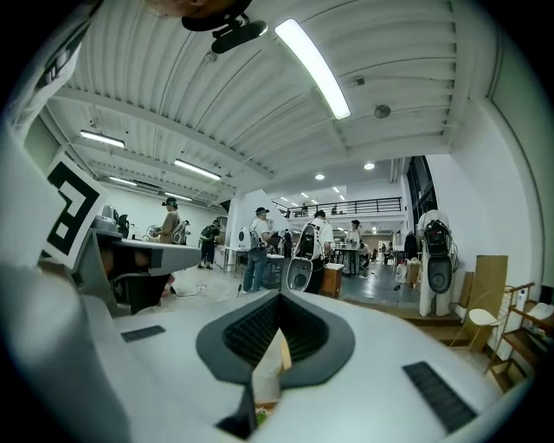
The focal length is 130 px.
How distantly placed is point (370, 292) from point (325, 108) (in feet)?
10.126

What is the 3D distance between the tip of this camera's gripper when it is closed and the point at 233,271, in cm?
442.8

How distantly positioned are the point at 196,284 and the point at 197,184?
3.631 metres

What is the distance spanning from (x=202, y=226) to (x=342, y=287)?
5.252 metres

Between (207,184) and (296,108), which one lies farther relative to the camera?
(207,184)

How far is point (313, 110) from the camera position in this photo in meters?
1.464

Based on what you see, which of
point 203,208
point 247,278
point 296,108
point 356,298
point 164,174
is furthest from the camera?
point 203,208

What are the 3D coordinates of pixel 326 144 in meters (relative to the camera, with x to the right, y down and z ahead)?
(0.886, -1.499, 2.125)

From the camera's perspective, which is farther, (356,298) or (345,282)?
(345,282)

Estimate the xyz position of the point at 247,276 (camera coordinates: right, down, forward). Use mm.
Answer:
(-626, 1018, 2424)

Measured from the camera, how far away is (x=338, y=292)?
193.5cm

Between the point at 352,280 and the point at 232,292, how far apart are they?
2.750 metres

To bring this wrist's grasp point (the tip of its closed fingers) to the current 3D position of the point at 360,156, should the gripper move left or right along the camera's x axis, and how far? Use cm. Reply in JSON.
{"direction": "right", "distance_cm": 148.7}

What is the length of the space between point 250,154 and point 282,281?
298.1 centimetres

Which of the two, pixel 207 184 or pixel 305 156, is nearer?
pixel 305 156

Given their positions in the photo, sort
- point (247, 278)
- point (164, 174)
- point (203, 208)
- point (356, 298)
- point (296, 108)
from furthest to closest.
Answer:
point (203, 208), point (164, 174), point (247, 278), point (356, 298), point (296, 108)

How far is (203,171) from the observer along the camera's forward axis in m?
2.800

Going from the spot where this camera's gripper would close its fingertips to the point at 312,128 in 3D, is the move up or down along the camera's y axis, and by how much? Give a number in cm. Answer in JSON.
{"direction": "up", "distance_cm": 161.3}

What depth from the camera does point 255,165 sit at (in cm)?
298.5

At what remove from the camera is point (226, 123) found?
1783 millimetres

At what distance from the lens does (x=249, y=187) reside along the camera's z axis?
402.3cm

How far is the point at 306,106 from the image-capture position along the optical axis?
142.5cm

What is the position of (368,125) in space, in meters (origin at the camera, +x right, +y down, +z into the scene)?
(1.387, -1.537, 1.506)

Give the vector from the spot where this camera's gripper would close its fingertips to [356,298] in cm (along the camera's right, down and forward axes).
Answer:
(128.1, 117.7, 169.9)

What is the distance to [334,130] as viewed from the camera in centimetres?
162.8

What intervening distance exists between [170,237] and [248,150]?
2261 mm

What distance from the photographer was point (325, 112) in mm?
1369
